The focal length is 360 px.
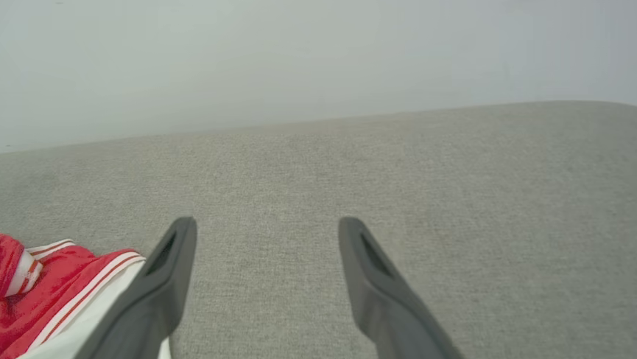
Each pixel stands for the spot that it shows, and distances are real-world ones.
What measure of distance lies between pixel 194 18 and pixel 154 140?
0.197 meters

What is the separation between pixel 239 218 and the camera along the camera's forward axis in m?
0.297

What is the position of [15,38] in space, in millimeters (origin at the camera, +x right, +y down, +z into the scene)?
(-489, -233, 523)

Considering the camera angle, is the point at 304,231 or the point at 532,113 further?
the point at 532,113

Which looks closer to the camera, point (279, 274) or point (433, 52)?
point (279, 274)

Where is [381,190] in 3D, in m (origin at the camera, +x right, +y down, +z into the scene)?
(0.052, 0.010, 0.316)

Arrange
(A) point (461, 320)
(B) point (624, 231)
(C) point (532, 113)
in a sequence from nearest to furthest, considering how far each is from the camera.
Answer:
(A) point (461, 320) → (B) point (624, 231) → (C) point (532, 113)

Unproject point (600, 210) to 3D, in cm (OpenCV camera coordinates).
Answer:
(20.4, 2.3, 28.7)

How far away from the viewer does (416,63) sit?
0.564 meters

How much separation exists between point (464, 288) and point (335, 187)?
13.1cm

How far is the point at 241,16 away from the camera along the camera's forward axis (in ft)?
1.698

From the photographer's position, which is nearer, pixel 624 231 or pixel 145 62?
pixel 624 231

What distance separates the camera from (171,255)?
0.084m

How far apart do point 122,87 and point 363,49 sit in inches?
15.48

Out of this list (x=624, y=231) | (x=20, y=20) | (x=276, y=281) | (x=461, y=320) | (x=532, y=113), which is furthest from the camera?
(x=20, y=20)

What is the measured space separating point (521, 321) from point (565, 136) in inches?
8.77

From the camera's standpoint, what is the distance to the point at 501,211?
0.289 metres

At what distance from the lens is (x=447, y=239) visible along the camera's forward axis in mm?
269

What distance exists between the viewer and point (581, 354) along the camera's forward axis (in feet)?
0.665

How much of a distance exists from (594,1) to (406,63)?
0.789 ft

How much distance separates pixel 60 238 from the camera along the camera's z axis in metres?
0.290

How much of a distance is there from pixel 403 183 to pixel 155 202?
22.6cm

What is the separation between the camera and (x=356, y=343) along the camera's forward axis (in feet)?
0.684
